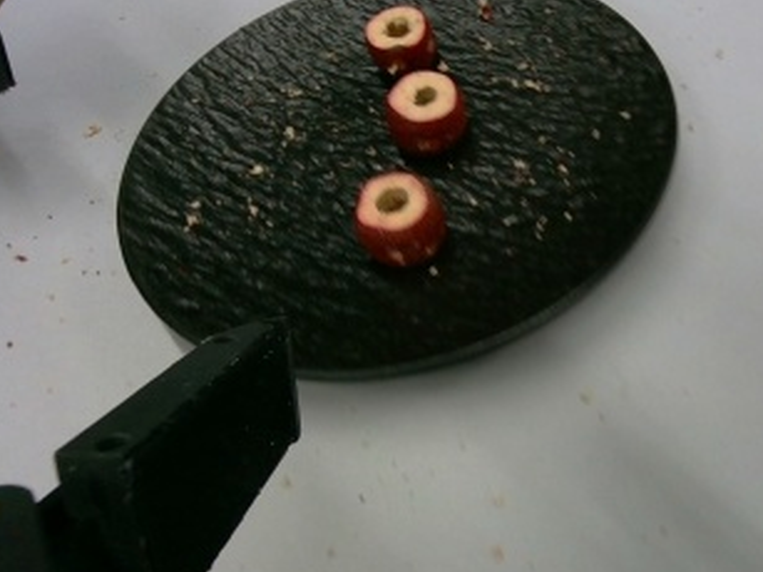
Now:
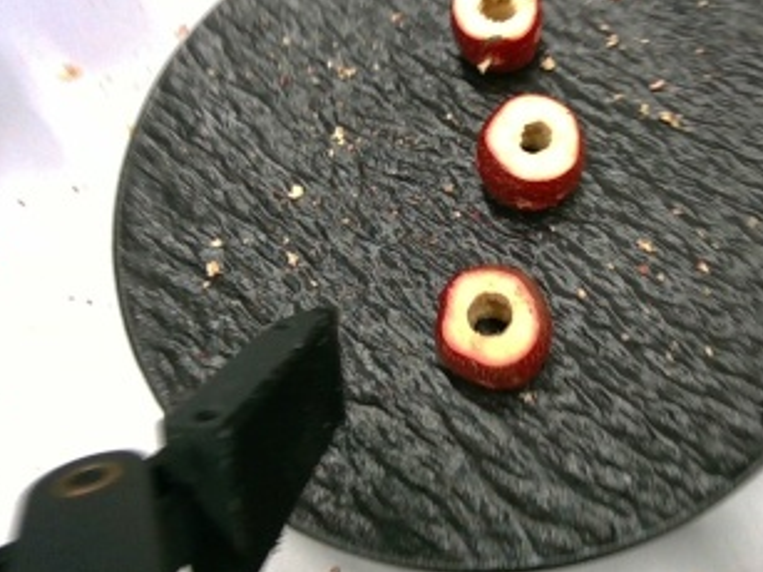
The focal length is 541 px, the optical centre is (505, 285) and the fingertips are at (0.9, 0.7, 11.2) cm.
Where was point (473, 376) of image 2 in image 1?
[384, 248]
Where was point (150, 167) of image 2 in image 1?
[147, 161]
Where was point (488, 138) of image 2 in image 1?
[390, 99]
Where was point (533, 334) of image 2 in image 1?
[424, 206]
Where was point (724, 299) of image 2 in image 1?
[578, 185]
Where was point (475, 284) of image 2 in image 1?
[381, 184]
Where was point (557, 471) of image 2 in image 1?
[456, 310]
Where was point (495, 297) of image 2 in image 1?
[395, 189]
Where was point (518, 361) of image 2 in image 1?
[414, 225]
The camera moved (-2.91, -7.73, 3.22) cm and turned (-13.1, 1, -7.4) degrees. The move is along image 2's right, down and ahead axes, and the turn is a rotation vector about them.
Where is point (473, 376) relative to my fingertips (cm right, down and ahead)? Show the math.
In image 1: (384, 248)
Lens distortion: small
Corrected for the turn = (384, 248) rotated by (13.1, -1, 7.4) degrees = (382, 102)
Shift in y = 102 - 376 = -274 px
Pixels from centre = 102 - 285 = -183 px
Depth = (focal length * move down - pixels from centre * move ahead) / shift = (541 * (-7.73) - (-183) * 3.22) / (-274) = (-4181.93 - (-589.26)) / (-274) = -3592.67 / (-274) = 13.1 cm
Right of the camera = (x - centre x) * depth / focal length = (473 - 505) * 13.1 / 541 = -0.8 cm
Down from the camera = (y - centre y) * depth / focal length = (376 - 285) * 13.1 / 541 = 2.2 cm
From the fingertips = (right, down, depth) - fingertips = (-0.8, 2.2, 13.1) - (0.9, 0.7, 11.2) = (-1.7, 1.5, 1.9) cm
Between the fingers? no
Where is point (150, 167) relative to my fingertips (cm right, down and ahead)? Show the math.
In image 1: (147, 161)
Lens distortion: small
Corrected for the turn = (147, 161) rotated by (13.1, -1, 7.4) degrees = (127, -34)
Shift in y = -34 - 167 = -201 px
Pixels from centre = -34 - 285 = -319 px
Depth = (focal length * move down - pixels from centre * move ahead) / shift = (541 * (-7.73) - (-319) * 3.22) / (-201) = (-4181.93 - (-1027.18)) / (-201) = -3154.75 / (-201) = 15.7 cm
Right of the camera = (x - centre x) * depth / focal length = (150 - 505) * 15.7 / 541 = -10.3 cm
Down from the camera = (y - centre y) * depth / focal length = (167 - 285) * 15.7 / 541 = -3.4 cm
From the fingertips = (right, down, depth) - fingertips = (-10.3, -3.4, 15.7) - (0.9, 0.7, 11.2) = (-11.2, -4.1, 4.5) cm
Between the fingers? no
